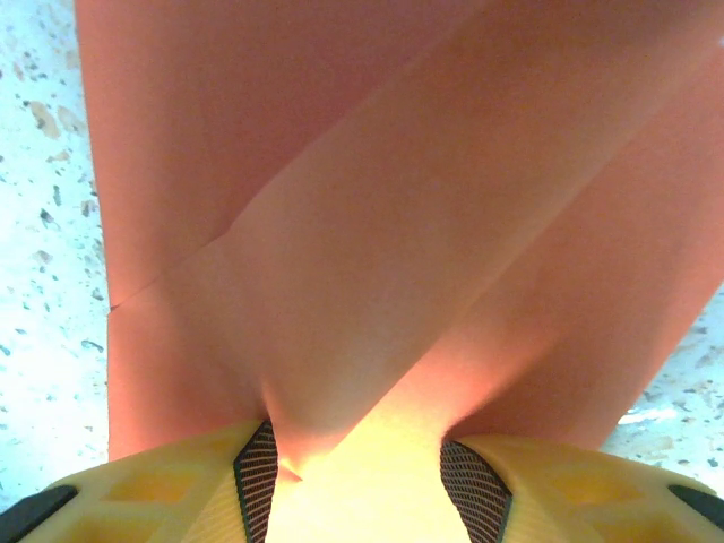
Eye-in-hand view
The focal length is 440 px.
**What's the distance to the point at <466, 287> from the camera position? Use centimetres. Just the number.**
7.0

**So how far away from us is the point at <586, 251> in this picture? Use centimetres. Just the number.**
6.4

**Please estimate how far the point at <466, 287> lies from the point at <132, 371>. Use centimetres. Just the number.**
6.8

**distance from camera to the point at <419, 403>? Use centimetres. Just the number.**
8.4

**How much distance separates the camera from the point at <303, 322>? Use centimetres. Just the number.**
7.7

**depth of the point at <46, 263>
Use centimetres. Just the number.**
7.8

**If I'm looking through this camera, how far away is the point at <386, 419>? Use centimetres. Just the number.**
8.7

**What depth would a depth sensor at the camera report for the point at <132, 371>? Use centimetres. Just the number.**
8.9

